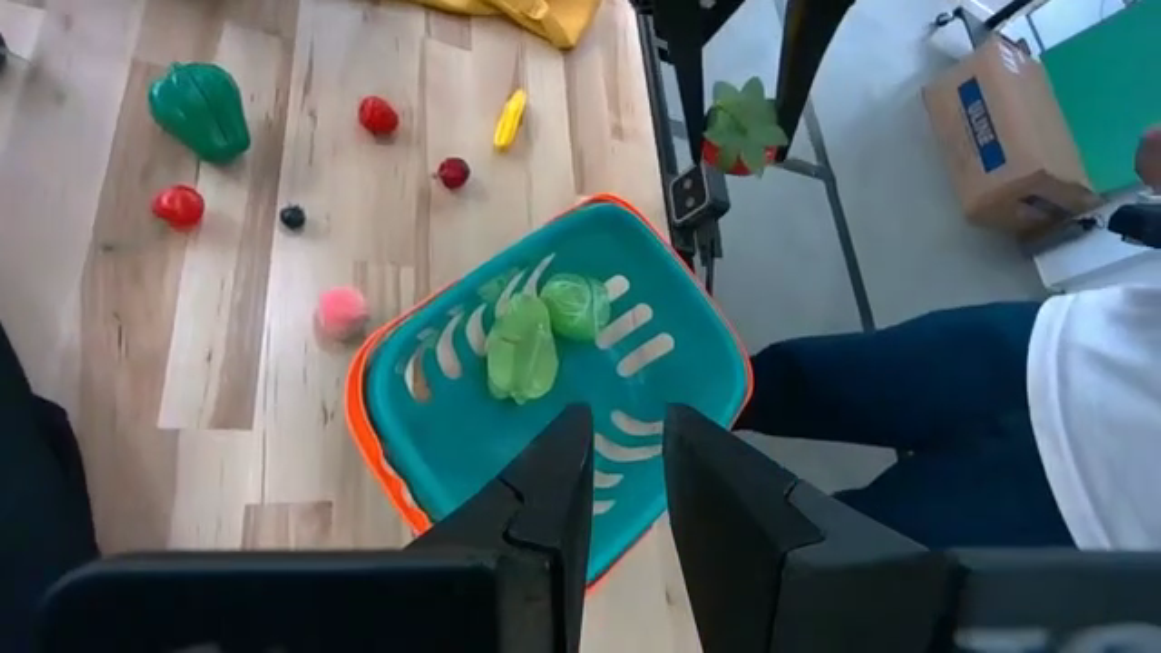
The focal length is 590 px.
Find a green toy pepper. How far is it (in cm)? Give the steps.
Location: (195, 98)
Edge pixels: (178, 138), (234, 82)
Apparent size = sqrt((234 - 178)^2 + (138 - 82)^2) = 79 px
Physical size ≈ 4.6 cm
Depth = focal length * physical size / apparent size = 590 * 4.6 / 79 = 34.4 cm
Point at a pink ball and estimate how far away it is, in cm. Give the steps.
Location: (340, 314)
Edge pixels: (341, 287), (341, 340)
Apparent size = 340 - 287 = 53 px
Physical size ≈ 3.2 cm
Depth = focal length * physical size / apparent size = 590 * 3.2 / 53 = 35.6 cm
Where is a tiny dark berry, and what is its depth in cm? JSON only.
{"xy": [292, 216], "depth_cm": 36.7}
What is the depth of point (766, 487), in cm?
7.3
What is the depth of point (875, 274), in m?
2.239
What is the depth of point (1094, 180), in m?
2.675
